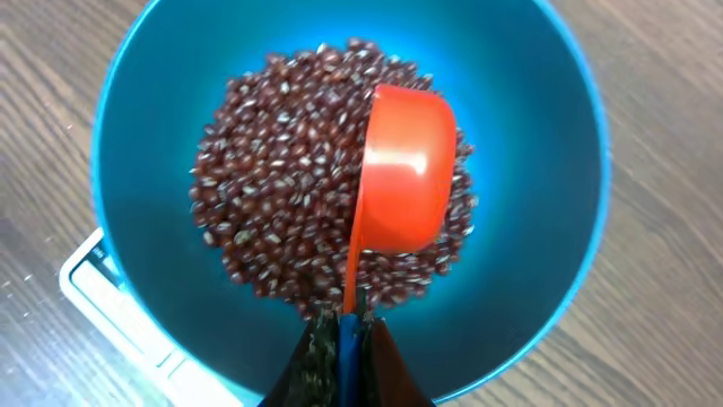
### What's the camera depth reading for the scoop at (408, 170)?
Approximately 12.7 centimeters.

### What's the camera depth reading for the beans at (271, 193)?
Approximately 15.7 centimeters.

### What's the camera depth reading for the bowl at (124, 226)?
Approximately 11.7 centimeters.

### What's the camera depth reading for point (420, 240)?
Approximately 13.6 centimeters.

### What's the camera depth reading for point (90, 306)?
Approximately 18.8 centimeters.

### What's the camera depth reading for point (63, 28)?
Approximately 22.1 centimeters.

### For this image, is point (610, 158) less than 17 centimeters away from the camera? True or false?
False

